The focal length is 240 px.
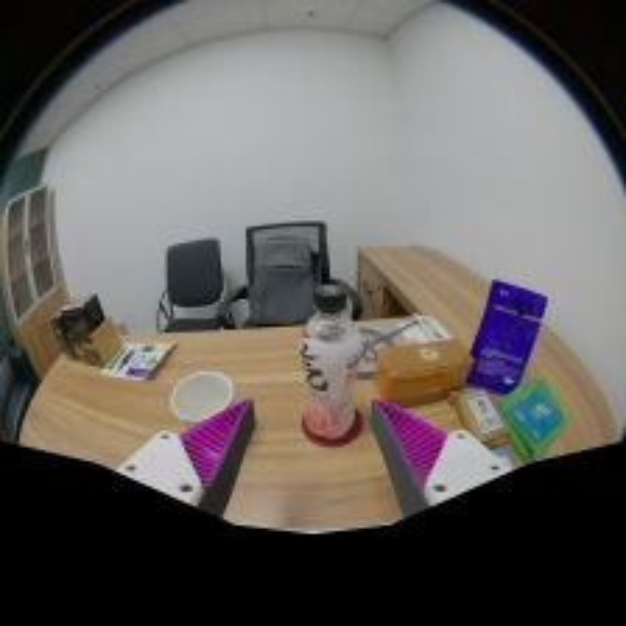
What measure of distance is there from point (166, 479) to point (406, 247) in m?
1.46

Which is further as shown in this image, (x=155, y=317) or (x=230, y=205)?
(x=155, y=317)

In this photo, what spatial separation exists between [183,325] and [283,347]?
1110 millimetres

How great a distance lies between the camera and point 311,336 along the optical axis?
0.24m

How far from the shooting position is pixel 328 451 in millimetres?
291

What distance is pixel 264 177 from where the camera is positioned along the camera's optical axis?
4.456ft

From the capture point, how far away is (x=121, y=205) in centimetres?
125.8

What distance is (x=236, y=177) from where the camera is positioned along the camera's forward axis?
133.5 centimetres

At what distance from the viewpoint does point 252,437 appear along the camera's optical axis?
0.31 m

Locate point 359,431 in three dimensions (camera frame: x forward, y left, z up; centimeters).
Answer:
(31.4, -6.5, -17.0)

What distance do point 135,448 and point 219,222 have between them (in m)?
1.49

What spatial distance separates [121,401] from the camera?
34.4 centimetres

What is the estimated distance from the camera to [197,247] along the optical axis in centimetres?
127.8

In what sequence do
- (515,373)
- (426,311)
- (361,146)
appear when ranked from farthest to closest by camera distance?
(361,146), (426,311), (515,373)

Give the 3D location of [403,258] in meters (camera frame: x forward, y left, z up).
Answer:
(1.102, -0.434, 0.258)

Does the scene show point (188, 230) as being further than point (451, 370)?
Yes

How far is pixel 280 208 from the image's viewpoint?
1461 millimetres

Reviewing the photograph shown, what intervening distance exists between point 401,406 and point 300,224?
108.6cm

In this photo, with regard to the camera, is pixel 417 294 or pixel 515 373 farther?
pixel 417 294

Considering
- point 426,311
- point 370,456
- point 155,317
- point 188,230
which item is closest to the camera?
point 370,456

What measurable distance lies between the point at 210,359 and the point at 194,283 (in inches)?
39.70

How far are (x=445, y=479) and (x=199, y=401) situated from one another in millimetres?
334

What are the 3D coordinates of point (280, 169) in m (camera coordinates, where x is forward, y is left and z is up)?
(1.345, 0.205, 0.902)
